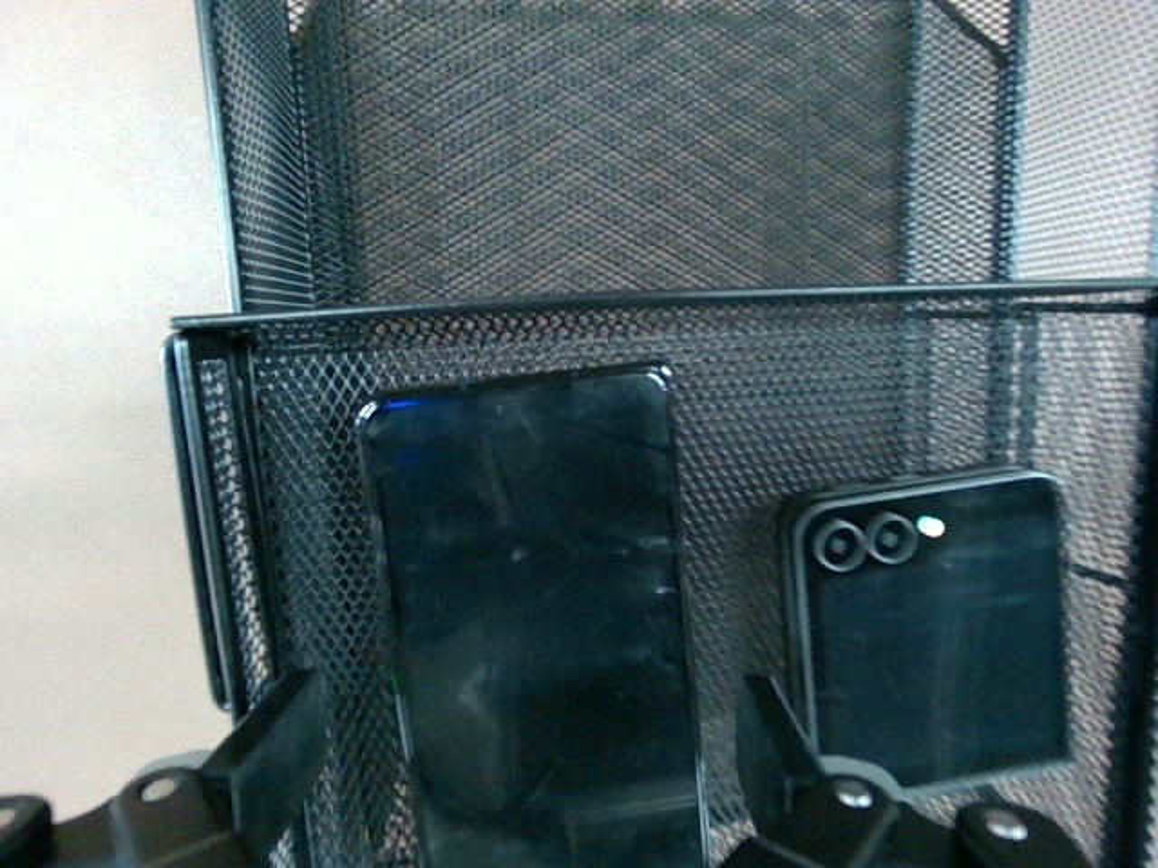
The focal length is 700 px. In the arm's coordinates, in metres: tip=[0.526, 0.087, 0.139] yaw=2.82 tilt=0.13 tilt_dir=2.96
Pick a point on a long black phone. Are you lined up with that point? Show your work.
Long black phone: pixel (534, 606)
Going straight down, the gripper lands at: (534, 670)
Gap right in the picture ≈ 0.001 m
Gap up in the picture ≈ 0.017 m
Picture right, in the arm's axes = (cos(yaw), sin(yaw)) = (cos(2.82), sin(2.82)) = (-0.949, 0.316)
Picture up, in the arm's axes = (-sin(yaw), cos(yaw)) = (-0.316, -0.949)
Move = gap right · picture right + gap up · picture up = 0.001 · (-0.949, 0.316) + 0.017 · (-0.316, -0.949) = (-0.006, -0.016) m
Goal = tip + move = (0.526, 0.087) + (-0.006, -0.016) = (0.520, 0.071) m
Length of the move = √((-0.006)² + (-0.016)²) = 0.017 m
Lined up (within 0.02 m)? 0.017 < 0.02, so yes
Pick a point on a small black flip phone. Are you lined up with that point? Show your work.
Small black flip phone: pixel (932, 624)
Going straight down, the gripper lands at: (534, 670)
Gap right in the picture ≈ 0.100 m
Gap up in the picture ≈ 0.010 m
Picture right, in the arm's axes = (cos(yaw), sin(yaw)) = (cos(2.82), sin(2.82)) = (-0.949, 0.316)
Picture up, in the arm's axes = (-sin(yaw), cos(yaw)) = (-0.316, -0.949)
Move = gap right · picture right + gap up · picture up = 0.100 · (-0.949, 0.316) + 0.010 · (-0.316, -0.949) = (-0.098, 0.022) m
Goal = tip + move = (0.526, 0.087) + (-0.098, 0.022) = (0.428, 0.109) m
Length of the move = √((-0.098)² + 0.022²) = 0.100 m
Lined up (within 0.02 m)? 0.100 ≥ 0.02, so no
